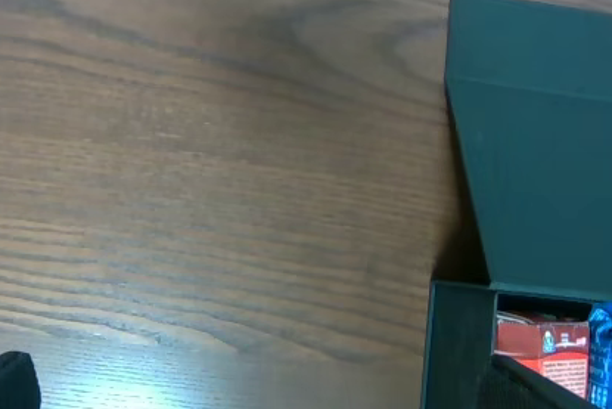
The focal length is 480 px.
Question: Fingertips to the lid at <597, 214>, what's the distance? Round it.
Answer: 34cm

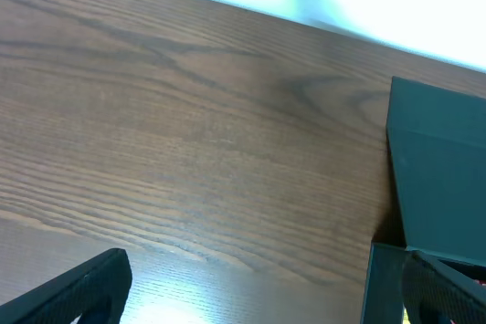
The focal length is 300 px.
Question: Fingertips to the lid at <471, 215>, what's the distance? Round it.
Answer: 36cm

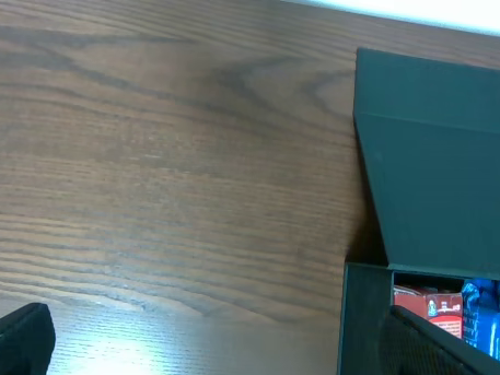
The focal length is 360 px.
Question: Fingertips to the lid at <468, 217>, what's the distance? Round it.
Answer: 34cm

